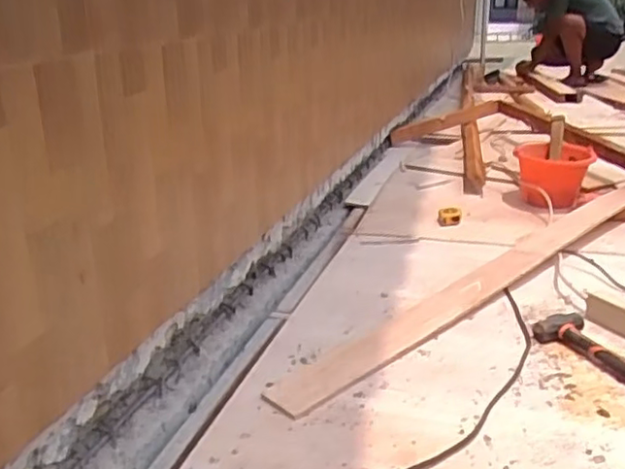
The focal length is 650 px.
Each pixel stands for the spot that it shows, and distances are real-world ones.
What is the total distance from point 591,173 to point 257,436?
4.633ft

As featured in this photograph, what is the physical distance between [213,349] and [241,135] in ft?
1.922

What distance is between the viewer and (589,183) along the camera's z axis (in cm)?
191.7

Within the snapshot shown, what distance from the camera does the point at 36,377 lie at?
71.0cm

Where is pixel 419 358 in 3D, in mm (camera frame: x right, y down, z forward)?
(194, 225, 1160)

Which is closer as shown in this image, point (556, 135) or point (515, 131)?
point (556, 135)

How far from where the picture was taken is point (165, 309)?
97.6 centimetres

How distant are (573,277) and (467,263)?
237 millimetres

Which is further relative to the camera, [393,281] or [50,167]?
[393,281]

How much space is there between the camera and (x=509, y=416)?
99.1 cm

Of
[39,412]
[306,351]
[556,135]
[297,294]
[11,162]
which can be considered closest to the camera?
[11,162]

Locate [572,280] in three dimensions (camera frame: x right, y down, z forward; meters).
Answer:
(0.584, 0.103, 1.426)

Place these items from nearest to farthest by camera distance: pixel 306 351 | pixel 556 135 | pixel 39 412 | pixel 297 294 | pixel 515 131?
1. pixel 39 412
2. pixel 306 351
3. pixel 297 294
4. pixel 556 135
5. pixel 515 131

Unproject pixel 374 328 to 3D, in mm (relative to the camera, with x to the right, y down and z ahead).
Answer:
(120, 183, 1246)

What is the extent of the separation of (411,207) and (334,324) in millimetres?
718

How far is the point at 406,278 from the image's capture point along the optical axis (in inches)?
56.71

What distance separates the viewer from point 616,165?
199.5 cm

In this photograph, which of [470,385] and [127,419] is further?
[470,385]

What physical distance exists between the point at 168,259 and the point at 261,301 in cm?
43.4

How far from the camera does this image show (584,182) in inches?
74.81

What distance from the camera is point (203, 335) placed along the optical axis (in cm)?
119.6

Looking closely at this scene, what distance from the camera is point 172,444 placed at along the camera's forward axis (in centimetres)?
97.7

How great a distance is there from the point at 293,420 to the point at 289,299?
1.347 ft
